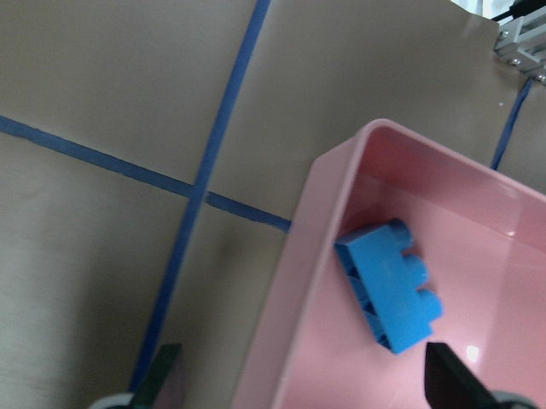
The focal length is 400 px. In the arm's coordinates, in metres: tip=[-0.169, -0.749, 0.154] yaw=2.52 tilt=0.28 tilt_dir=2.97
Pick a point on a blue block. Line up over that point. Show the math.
Blue block: at (386, 277)
Where the gripper would land: (243, 281)
Offset right in the picture ≈ 0.102 m
Offset up in the picture ≈ 0.003 m
Picture right, in the arm's axes = (cos(yaw), sin(yaw)) = (cos(2.52), sin(2.52)) = (-0.813, 0.582)
Picture up, in the arm's axes = (-sin(yaw), cos(yaw)) = (-0.582, -0.813)
Move = offset right × picture right + offset up × picture up = 0.102 × (-0.813, 0.582) + 0.003 × (-0.582, -0.813) = (-0.085, 0.057) m
Target = tip + move = (-0.169, -0.749) + (-0.085, 0.057) = (-0.254, -0.692) m
Length of the move = √((-0.085)² + 0.057²) = 0.102 m
Lined up to begin with (within 0.02 m)? 0.102 ≥ 0.02, so no
